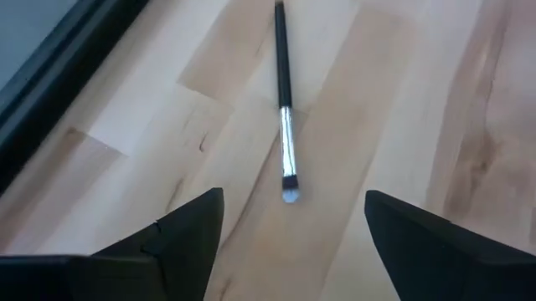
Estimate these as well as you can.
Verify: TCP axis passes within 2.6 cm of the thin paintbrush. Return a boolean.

True

